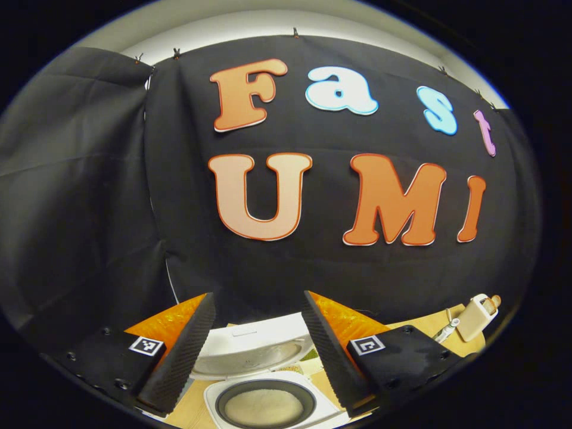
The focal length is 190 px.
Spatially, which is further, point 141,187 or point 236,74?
point 141,187

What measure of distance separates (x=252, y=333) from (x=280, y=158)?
50.7 centimetres

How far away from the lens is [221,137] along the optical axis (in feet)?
1.84

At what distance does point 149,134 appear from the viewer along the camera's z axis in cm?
55.6

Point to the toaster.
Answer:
(477, 316)

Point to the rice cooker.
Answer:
[263,381]

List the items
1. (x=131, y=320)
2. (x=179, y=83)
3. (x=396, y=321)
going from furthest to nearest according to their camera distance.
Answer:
(x=396, y=321) → (x=179, y=83) → (x=131, y=320)

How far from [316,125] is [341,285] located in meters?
0.61

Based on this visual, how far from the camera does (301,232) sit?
0.60m

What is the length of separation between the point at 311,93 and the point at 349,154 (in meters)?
0.26

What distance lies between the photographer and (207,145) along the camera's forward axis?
22.61 inches

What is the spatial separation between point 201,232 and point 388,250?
0.69m

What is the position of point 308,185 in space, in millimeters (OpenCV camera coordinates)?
(68, -99, 560)

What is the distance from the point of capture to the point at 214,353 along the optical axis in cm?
15.0

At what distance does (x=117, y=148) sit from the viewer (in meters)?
0.43

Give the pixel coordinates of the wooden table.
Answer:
[426,328]

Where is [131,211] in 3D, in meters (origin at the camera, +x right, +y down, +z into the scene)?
(-0.555, -0.017, 0.523)

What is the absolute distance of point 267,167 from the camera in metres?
0.56

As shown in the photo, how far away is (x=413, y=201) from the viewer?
1.728 feet

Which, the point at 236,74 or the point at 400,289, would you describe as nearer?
the point at 236,74
